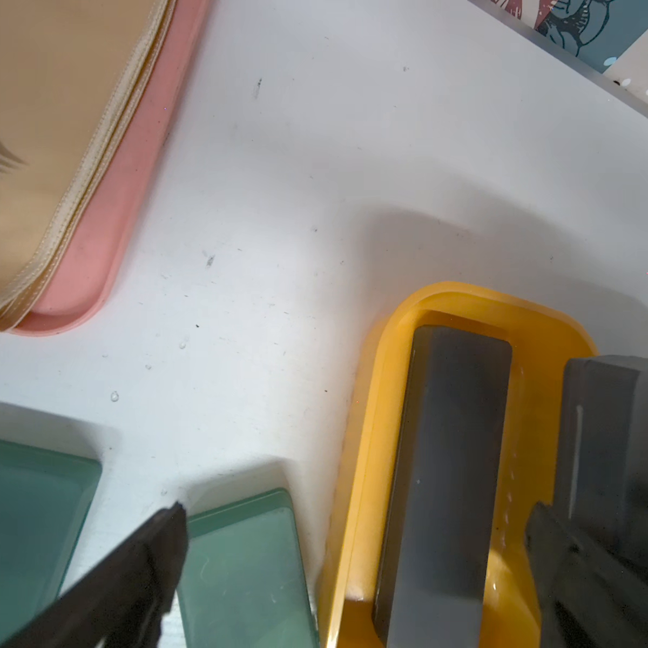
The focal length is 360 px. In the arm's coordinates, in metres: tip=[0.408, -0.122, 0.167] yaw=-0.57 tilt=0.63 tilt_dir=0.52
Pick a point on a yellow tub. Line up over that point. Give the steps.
Yellow tub: at (545, 325)
Where the gripper would land: (283, 418)
Offset right in the picture ≈ 0.160 m
Offset up in the picture ≈ 0.056 m
Picture right, in the arm's axes = (cos(yaw), sin(yaw)) = (cos(-0.57), sin(-0.57)) = (0.842, -0.540)
Picture up, in the arm's axes = (-sin(yaw), cos(yaw)) = (0.540, 0.842)
Move = offset right × picture right + offset up × picture up = 0.160 × (0.842, -0.540) + 0.056 × (0.540, 0.842) = (0.165, -0.039) m
Goal = tip + move = (0.408, -0.122) + (0.165, -0.039) = (0.573, -0.161) m
Distance to move = √(0.165² + (-0.039)²) = 0.170 m
Lined up already (within 0.02 m)? 0.170 ≥ 0.02, so no
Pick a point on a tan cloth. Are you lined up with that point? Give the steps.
Tan cloth: at (48, 63)
Where the gripper would land: (283, 418)
Offset right in the picture ≈ -0.136 m
Offset up in the picture ≈ 0.196 m
Picture right, in the arm's axes = (cos(yaw), sin(yaw)) = (cos(-0.57), sin(-0.57)) = (0.842, -0.540)
Picture up, in the arm's axes = (-sin(yaw), cos(yaw)) = (0.540, 0.842)
Move = offset right × picture right + offset up × picture up = -0.136 × (0.842, -0.540) + 0.196 × (0.540, 0.842) = (-0.009, 0.238) m
Goal = tip + move = (0.408, -0.122) + (-0.009, 0.238) = (0.399, 0.116) m
Distance to move = √((-0.009)² + 0.238²) = 0.238 m
Lined up (within 0.02 m)? 0.238 ≥ 0.02, so no
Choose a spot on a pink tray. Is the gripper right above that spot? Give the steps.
Pink tray: at (77, 291)
Where the gripper would land: (283, 418)
Offset right in the picture ≈ -0.118 m
Offset up in the picture ≈ 0.074 m
Picture right, in the arm's axes = (cos(yaw), sin(yaw)) = (cos(-0.57), sin(-0.57)) = (0.842, -0.540)
Picture up, in the arm's axes = (-sin(yaw), cos(yaw)) = (0.540, 0.842)
Move = offset right × picture right + offset up × picture up = -0.118 × (0.842, -0.540) + 0.074 × (0.540, 0.842) = (-0.059, 0.126) m
Goal = tip + move = (0.408, -0.122) + (-0.059, 0.126) = (0.349, 0.004) m
Distance to move = √((-0.059)² + 0.126²) = 0.139 m
Lined up (within 0.02 m)? 0.139 ≥ 0.02, so no
